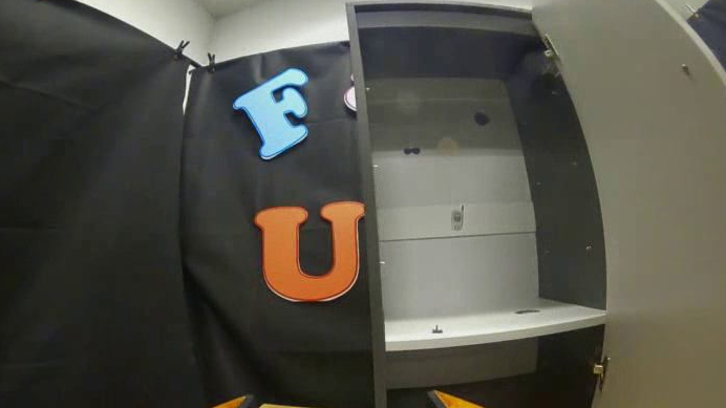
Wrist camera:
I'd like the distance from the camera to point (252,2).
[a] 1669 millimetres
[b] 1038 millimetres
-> [a] 1669 millimetres
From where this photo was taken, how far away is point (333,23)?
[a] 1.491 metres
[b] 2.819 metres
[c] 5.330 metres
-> [a] 1.491 metres
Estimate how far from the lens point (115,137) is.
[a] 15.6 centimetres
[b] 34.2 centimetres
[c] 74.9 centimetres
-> [c] 74.9 centimetres
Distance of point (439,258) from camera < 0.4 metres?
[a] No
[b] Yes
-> [a] No
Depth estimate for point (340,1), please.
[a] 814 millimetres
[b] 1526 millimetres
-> [b] 1526 millimetres
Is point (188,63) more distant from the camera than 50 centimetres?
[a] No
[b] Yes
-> [b] Yes
